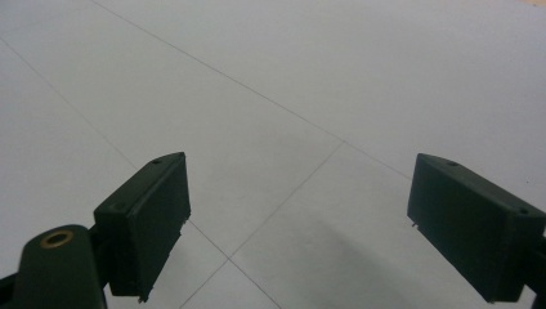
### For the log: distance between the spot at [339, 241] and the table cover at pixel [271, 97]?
4.3 inches

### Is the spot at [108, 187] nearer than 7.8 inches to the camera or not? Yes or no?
yes

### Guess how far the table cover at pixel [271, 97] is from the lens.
7.7 inches

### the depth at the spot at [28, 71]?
8.4 inches

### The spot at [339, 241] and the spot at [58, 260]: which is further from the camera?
the spot at [339, 241]

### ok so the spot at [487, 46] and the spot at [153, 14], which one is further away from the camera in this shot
the spot at [153, 14]

